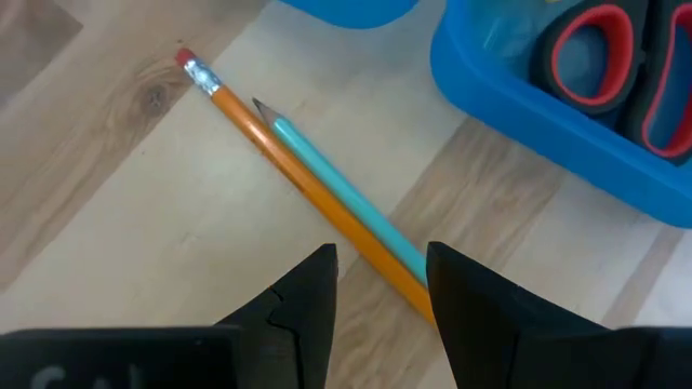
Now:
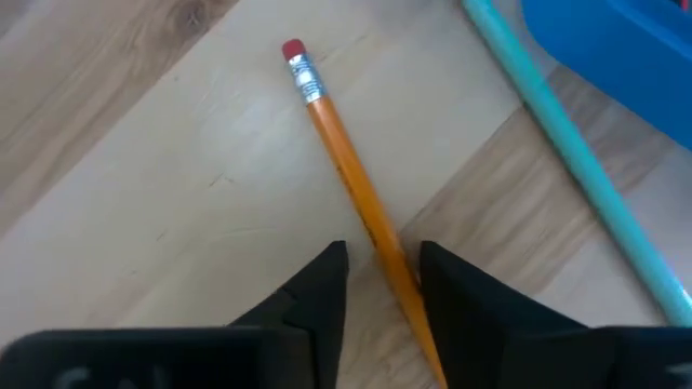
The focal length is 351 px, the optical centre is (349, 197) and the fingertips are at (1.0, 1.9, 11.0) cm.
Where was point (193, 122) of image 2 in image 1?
[167, 183]
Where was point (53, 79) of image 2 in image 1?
[34, 164]
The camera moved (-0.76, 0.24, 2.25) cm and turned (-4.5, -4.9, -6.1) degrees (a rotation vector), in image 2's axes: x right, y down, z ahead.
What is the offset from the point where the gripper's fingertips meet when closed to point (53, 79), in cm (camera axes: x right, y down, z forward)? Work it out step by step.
Same point in image 1: (34, 164)
Lens distortion: small
With the camera's turn undone = (34, 164) rotated by (4.5, 4.9, 6.1) degrees = (87, 109)
Parallax in x = 87 − 53 = 34 px
Pixels from centre = 87 − 349 = -262 px
Depth = (focal length × move right − pixels from centre × move ahead) / parallax = (351 × (-0.76) − (-262) × 2.25) / 34 = (-266.76 − (-589.5)) / 34 = 322.74 / 34 = 9.5 cm
Right of the camera = (x − centre x) × depth / focal length = (53 − 349) × 9.5 / 351 = -8.0 cm
Down from the camera = (y − centre y) × depth / focal length = (79 − 197) × 9.5 / 351 = -3.2 cm
From the fingertips = (right, down, depth) − fingertips = (-8.0, -3.2, 9.5) − (1.0, 1.9, 11.0) = (-9.0, -5.1, -1.5) cm
Between the fingers? no
